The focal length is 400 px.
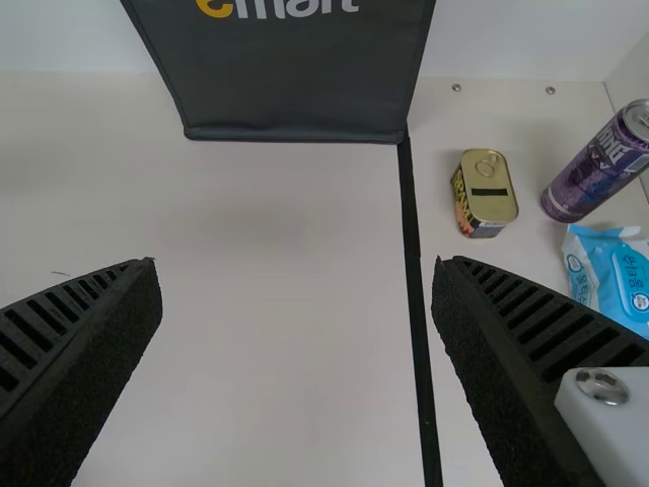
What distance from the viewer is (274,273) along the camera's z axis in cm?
46.1

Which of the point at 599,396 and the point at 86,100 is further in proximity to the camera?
the point at 86,100

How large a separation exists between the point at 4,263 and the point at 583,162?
662 millimetres

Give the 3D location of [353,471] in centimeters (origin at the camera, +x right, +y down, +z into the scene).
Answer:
(2.7, 21.8, 37.8)

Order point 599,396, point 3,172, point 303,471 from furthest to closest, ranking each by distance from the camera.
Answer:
point 3,172
point 303,471
point 599,396

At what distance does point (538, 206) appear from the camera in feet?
1.653

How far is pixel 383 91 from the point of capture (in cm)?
46.5

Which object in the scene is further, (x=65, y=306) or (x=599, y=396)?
(x=65, y=306)

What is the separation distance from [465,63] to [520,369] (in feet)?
1.971

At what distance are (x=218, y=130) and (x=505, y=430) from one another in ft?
1.706

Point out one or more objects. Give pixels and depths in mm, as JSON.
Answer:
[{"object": "purple can", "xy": [598, 167], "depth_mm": 404}, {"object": "black strip", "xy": [415, 245], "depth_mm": 478}, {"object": "blue packet", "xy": [608, 277], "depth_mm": 408}, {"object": "meat tin", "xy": [486, 194], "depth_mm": 455}]

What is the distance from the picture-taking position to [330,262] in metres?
0.467

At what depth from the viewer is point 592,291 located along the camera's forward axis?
42.1 centimetres

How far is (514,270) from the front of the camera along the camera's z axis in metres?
0.468

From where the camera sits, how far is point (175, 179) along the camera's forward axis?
51.2cm

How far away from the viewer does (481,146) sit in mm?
541

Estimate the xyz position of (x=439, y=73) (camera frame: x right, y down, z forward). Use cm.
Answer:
(17.1, -25.3, 59.1)

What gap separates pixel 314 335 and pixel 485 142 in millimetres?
350
